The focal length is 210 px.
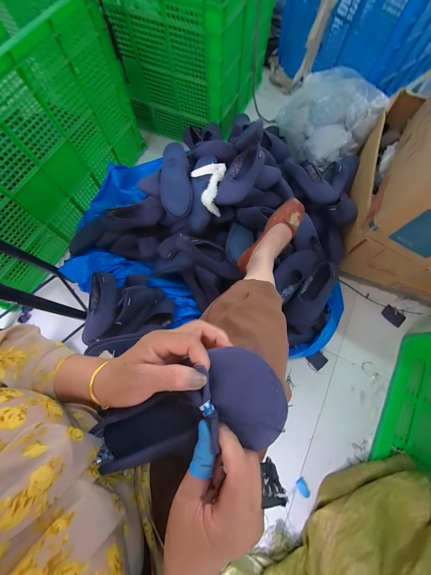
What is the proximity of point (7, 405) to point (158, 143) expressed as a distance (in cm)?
134.0

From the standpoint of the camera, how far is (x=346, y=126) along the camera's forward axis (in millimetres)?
924

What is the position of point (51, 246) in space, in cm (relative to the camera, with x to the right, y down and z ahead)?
(-69.4, -17.5, 90.2)

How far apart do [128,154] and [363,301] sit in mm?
1323

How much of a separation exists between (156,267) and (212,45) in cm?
77.4

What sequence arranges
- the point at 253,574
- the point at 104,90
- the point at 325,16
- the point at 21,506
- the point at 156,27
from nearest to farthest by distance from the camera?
the point at 21,506 → the point at 253,574 → the point at 156,27 → the point at 104,90 → the point at 325,16

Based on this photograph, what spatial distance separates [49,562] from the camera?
0.468 ft

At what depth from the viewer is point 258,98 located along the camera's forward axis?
1386 millimetres

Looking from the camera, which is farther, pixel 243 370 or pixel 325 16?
pixel 325 16

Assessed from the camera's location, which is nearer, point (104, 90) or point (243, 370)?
point (243, 370)

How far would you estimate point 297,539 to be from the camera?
2.146 ft

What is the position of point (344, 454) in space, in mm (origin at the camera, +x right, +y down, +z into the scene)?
(442, 571, 732)

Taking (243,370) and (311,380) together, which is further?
(311,380)

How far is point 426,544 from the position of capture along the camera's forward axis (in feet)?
1.801

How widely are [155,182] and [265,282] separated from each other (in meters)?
0.535

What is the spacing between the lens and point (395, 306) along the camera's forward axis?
884mm

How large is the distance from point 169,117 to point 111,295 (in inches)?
37.76

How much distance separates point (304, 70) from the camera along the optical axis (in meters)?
1.175

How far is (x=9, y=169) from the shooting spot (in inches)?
26.21

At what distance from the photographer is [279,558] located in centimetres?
63.4

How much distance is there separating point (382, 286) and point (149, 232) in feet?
3.178

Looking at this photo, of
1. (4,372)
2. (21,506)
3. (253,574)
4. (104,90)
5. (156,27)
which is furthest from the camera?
(104,90)

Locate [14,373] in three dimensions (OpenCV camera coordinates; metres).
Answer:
(-0.234, 0.099, 0.248)
